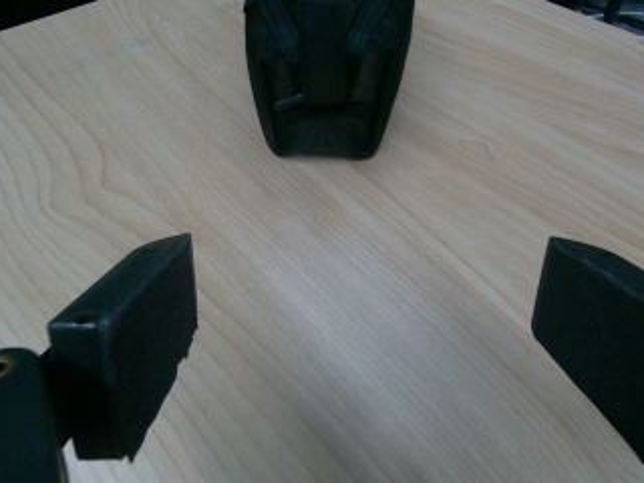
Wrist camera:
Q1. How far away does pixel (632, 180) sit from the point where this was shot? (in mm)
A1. 225 mm

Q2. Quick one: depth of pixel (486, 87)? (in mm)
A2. 275 mm

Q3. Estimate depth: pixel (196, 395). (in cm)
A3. 15.6 cm

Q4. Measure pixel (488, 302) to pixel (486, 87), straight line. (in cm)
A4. 15.9 cm

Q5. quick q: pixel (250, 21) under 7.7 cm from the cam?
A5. no

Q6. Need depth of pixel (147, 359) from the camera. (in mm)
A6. 74 mm

